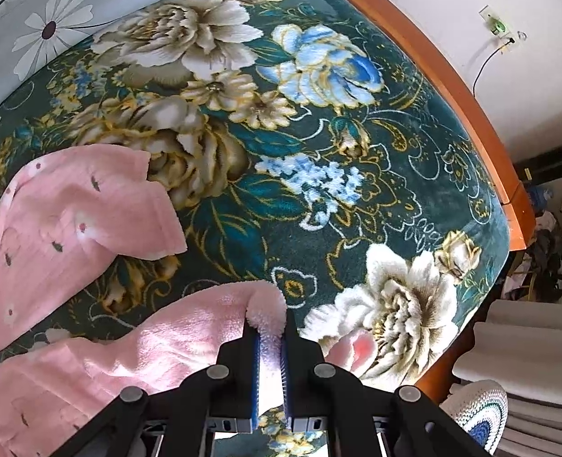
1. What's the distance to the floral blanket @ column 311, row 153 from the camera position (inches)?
14.3
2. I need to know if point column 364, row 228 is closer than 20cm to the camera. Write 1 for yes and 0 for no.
0
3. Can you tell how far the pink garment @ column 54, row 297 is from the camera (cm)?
24.9
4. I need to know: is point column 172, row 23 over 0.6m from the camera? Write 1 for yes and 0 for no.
0
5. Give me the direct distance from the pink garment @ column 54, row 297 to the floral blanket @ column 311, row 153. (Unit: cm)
38.2
